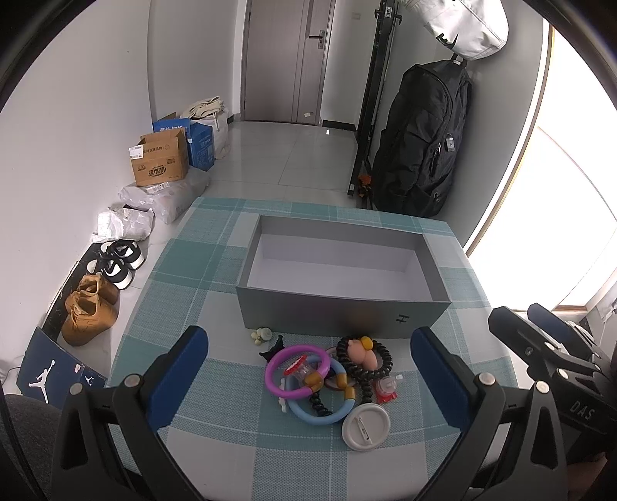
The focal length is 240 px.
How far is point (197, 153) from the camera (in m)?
1.116
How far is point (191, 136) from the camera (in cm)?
102.0
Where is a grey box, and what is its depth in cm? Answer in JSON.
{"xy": [309, 275], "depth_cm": 26.5}
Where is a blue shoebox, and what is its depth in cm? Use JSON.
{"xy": [200, 136], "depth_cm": 108.6}
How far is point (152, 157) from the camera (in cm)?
83.4
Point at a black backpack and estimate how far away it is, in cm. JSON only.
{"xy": [423, 133], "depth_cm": 41.1}
